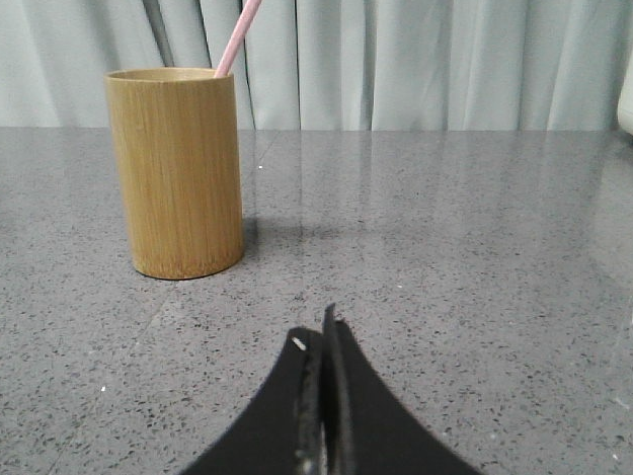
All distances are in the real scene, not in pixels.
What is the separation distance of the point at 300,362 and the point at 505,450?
0.154 meters

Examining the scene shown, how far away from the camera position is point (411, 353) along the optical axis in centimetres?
26.5

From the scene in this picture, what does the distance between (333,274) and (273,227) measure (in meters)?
0.097

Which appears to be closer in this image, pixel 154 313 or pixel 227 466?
pixel 227 466

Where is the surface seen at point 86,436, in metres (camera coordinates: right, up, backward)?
(-0.099, -0.085, -0.217)

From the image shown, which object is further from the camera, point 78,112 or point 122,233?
point 78,112

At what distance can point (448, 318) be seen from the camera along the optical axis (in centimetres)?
29.5

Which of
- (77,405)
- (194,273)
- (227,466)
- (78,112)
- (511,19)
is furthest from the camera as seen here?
(78,112)

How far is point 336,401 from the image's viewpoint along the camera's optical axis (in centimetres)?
8.3

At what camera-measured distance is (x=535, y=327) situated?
28.6 centimetres

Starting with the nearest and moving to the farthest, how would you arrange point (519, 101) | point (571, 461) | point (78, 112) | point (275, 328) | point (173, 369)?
point (571, 461)
point (173, 369)
point (275, 328)
point (519, 101)
point (78, 112)

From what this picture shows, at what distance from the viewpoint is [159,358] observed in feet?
0.868

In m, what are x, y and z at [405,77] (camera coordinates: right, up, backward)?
(0.129, 0.233, -0.724)

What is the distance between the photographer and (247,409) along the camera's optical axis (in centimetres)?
8.0

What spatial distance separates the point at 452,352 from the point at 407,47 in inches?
21.77

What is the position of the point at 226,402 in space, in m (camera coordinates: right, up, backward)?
(-0.042, -0.077, -0.235)

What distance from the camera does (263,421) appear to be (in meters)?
0.076

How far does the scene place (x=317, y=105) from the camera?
2.465 feet

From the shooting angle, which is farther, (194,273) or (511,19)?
(511,19)

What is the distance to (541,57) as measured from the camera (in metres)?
0.701

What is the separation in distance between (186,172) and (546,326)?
0.758 ft

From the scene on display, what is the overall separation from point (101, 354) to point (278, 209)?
226mm

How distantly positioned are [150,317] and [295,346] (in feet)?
0.725
